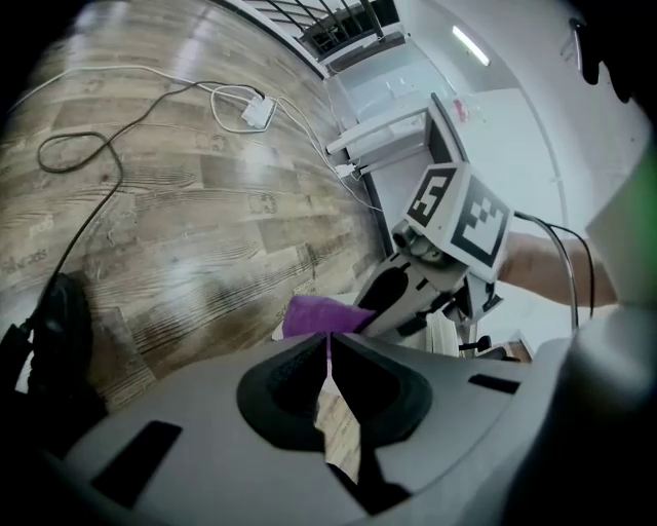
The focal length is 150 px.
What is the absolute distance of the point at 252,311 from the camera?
0.350 m

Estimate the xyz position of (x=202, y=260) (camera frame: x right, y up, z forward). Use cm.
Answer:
(-26.5, -0.7, 27.8)

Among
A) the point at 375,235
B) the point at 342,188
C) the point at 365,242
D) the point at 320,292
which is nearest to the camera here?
the point at 320,292

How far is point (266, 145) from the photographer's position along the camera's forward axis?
48.1cm

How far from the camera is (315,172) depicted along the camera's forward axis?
0.738 metres

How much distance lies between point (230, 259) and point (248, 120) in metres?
0.502

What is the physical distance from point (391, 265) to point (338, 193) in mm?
844

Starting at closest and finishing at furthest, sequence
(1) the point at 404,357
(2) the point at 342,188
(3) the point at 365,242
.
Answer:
(1) the point at 404,357, (2) the point at 342,188, (3) the point at 365,242

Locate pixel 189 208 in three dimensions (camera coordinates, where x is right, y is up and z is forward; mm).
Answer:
(-301, 107, 264)

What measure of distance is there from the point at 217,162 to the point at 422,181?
0.467 m

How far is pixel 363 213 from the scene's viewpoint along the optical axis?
1265 mm

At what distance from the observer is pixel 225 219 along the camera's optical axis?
1.099 ft

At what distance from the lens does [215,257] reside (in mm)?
302

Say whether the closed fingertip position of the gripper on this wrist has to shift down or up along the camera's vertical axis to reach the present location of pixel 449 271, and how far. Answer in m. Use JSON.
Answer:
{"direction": "up", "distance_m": 0.042}

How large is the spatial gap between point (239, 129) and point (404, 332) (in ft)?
2.179

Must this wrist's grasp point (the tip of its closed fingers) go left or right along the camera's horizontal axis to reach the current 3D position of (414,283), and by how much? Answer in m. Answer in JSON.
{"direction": "right", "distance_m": 0.070}

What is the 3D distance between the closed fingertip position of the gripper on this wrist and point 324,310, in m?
0.053

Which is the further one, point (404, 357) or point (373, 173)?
point (373, 173)

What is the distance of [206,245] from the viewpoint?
11.43 inches

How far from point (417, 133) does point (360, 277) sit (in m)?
1.245

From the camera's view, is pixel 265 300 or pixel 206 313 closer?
pixel 206 313

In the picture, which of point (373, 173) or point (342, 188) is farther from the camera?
point (373, 173)

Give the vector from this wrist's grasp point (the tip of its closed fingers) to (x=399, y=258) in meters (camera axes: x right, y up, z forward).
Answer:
(0.075, 0.052, 0.060)

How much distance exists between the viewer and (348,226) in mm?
938

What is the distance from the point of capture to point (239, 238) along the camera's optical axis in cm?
36.1

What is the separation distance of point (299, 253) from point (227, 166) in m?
0.347

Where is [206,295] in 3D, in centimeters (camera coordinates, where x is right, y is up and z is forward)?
(-25.3, -8.0, 27.2)
